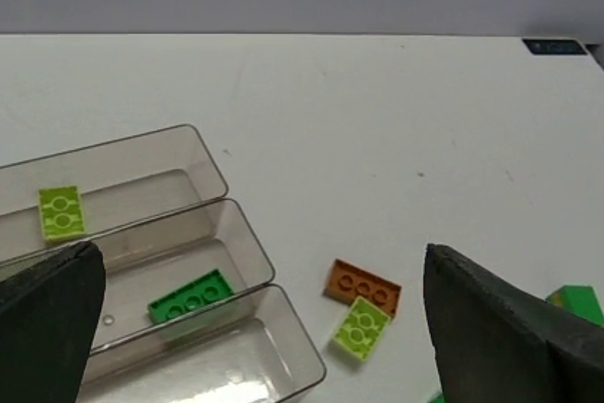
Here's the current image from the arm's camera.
The small green brick located at 59,202, as compared with the orange lego located at 349,283, is found further to the left in the image.
Vertical direction of the small green brick located at 59,202 from the orange lego located at 349,283 in the frame: up
Compared with the lime brick located at 362,327, the small green brick located at 59,202 sits to the left in the photo.
